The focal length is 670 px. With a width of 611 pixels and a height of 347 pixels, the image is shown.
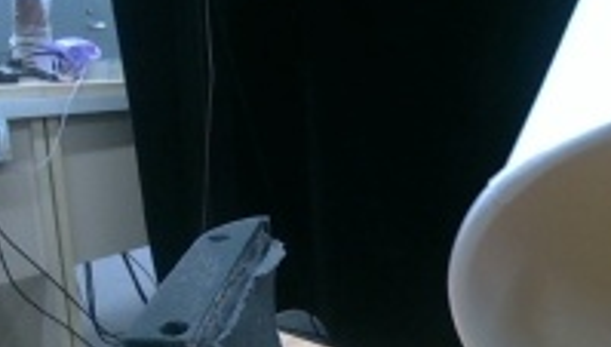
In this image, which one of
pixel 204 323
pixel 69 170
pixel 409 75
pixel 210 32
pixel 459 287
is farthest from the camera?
pixel 69 170

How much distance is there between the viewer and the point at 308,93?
1408 mm

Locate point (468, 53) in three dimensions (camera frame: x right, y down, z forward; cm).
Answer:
(28.0, -20.4, 113.6)

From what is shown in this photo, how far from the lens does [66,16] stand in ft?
11.577

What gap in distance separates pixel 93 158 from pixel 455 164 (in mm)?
847

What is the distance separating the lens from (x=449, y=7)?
114.6cm

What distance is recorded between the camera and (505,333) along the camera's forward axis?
11.2cm

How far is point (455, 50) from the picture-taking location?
1.151 meters

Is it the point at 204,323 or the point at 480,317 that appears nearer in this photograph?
the point at 204,323

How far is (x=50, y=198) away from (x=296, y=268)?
557mm

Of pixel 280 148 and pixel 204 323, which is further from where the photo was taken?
pixel 280 148

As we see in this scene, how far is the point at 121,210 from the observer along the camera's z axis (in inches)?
65.21

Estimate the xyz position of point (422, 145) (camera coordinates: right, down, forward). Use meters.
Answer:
(0.220, -0.051, 1.237)

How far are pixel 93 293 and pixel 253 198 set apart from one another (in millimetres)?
546

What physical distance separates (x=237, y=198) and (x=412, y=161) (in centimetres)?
40.7

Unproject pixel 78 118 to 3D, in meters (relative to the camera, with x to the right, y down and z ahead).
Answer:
(-0.494, -0.118, 1.545)

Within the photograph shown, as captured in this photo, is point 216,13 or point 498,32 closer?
point 498,32

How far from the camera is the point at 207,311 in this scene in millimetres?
77

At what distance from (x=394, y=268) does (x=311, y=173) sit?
0.274m

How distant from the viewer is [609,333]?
11.9 cm

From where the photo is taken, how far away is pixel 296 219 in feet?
4.900

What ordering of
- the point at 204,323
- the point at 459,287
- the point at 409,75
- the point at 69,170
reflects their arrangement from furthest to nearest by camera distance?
1. the point at 69,170
2. the point at 409,75
3. the point at 459,287
4. the point at 204,323

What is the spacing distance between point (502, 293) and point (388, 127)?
1187 millimetres
